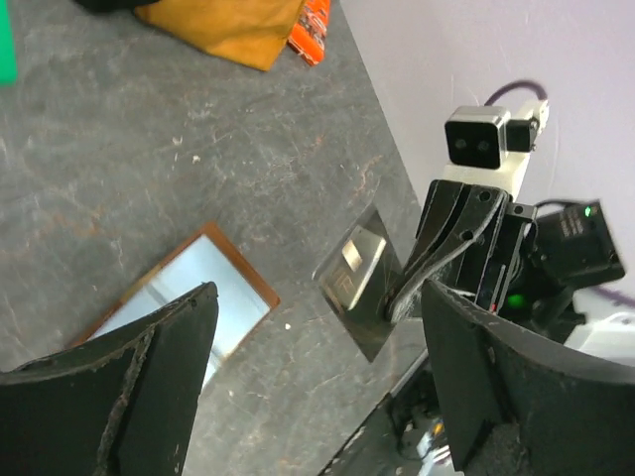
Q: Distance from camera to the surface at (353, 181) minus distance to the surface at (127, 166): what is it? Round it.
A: The gap is 11 in.
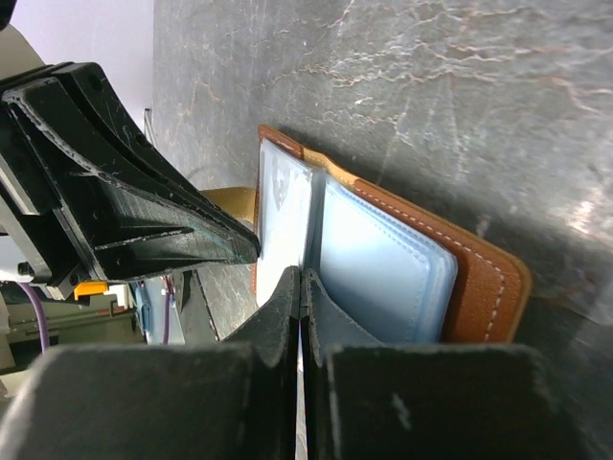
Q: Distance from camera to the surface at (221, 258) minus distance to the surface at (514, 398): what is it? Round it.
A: The gap is 7 in.
